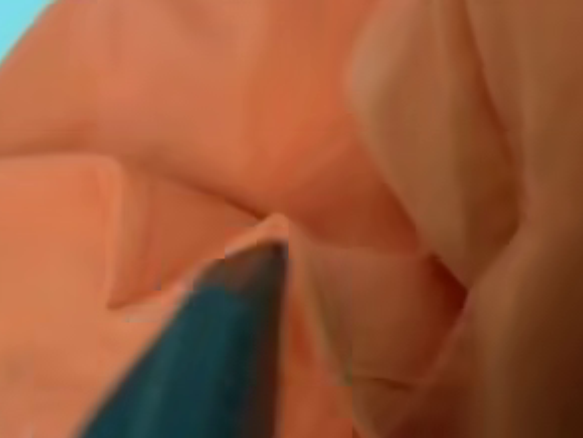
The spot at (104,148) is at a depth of 182 millimeters.
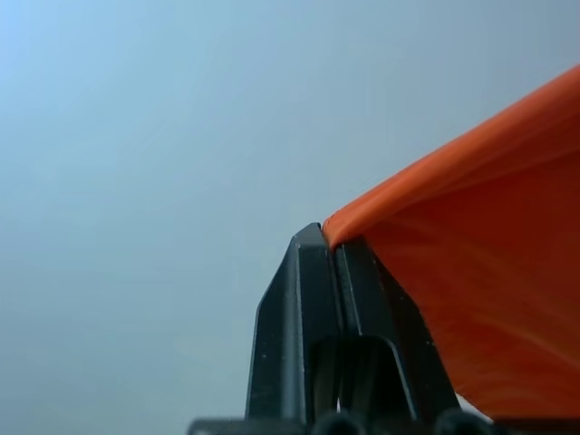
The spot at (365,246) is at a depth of 79 millimeters.
